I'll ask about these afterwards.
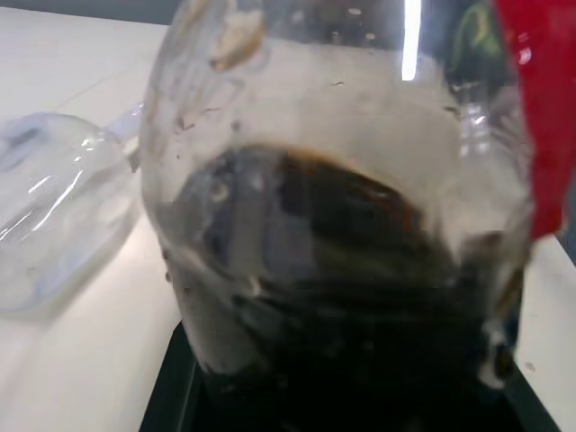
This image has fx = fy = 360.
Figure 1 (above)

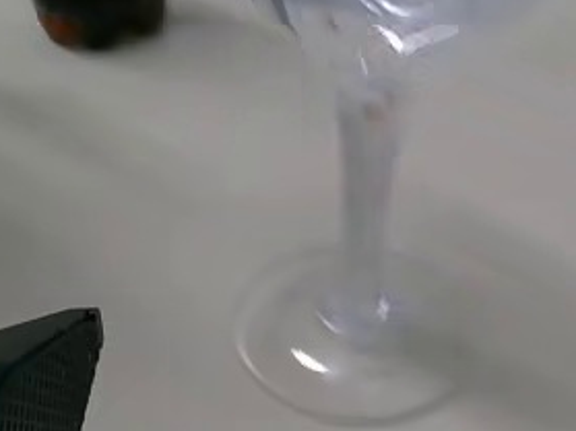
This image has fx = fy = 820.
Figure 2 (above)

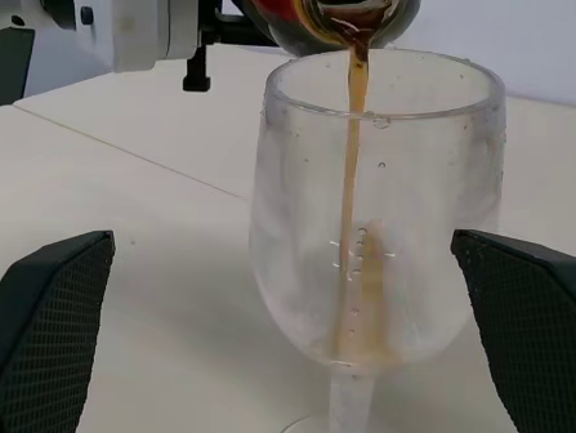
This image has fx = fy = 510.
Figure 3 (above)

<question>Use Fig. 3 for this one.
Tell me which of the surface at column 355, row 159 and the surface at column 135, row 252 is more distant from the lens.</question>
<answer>The surface at column 135, row 252.</answer>
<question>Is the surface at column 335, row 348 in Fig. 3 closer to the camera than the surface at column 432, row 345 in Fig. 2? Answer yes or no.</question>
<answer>Yes.</answer>
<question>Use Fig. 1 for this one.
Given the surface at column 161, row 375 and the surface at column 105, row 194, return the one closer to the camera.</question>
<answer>The surface at column 161, row 375.</answer>
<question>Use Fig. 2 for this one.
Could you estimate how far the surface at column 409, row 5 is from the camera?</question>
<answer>0.156 meters.</answer>
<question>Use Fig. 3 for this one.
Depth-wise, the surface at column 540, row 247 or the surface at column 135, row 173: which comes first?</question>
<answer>The surface at column 540, row 247.</answer>
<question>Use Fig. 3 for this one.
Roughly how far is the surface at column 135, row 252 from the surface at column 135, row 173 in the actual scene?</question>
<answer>0.132 meters.</answer>
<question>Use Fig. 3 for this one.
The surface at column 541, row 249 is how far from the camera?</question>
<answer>0.088 meters.</answer>
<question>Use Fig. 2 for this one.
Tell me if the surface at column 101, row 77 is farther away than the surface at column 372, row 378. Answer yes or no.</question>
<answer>Yes.</answer>
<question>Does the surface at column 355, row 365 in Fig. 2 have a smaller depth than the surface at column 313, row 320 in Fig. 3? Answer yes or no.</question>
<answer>No.</answer>
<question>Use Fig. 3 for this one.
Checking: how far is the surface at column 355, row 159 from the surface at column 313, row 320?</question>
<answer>0.054 meters.</answer>
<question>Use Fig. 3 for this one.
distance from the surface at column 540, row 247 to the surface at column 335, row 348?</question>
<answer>0.082 meters.</answer>
